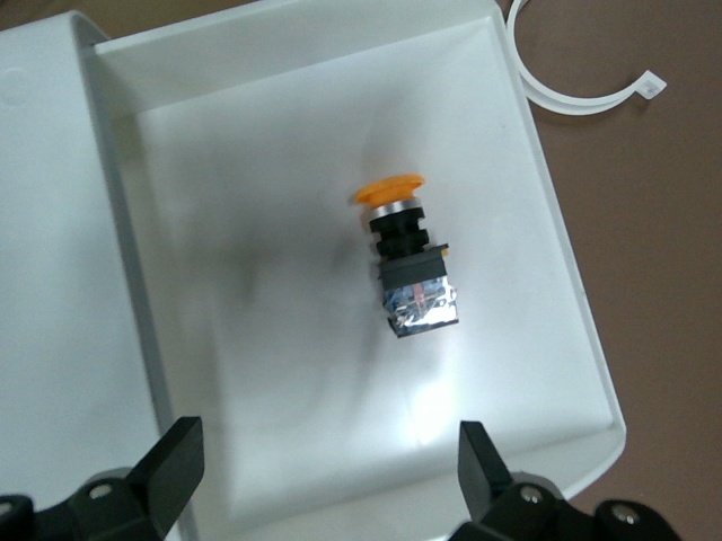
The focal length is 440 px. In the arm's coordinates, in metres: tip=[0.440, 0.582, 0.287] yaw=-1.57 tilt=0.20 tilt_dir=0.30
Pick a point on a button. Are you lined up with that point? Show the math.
Button: at (410, 264)
Going straight down, the gripper lands at: (352, 387)
Error right in the image ≈ 0.032 m
Error up in the image ≈ 0.067 m
Image right, in the arm's axes = (cos(yaw), sin(yaw)) = (cos(-1.57), sin(-1.57)) = (0.001, -1.000)
Image up, in the arm's axes = (-sin(yaw), cos(yaw)) = (1.000, 0.001)
Move = error right · image right + error up · image up = 0.032 · (0.001, -1.000) + 0.067 · (1.000, 0.001) = (0.067, -0.032) m
Goal = tip + move = (0.440, 0.582) + (0.067, -0.032) = (0.507, 0.550) m
Length of the move = √(0.067² + (-0.032)²) = 0.074 m
Lined up (within 0.02 m)? 0.074 ≥ 0.02, so no
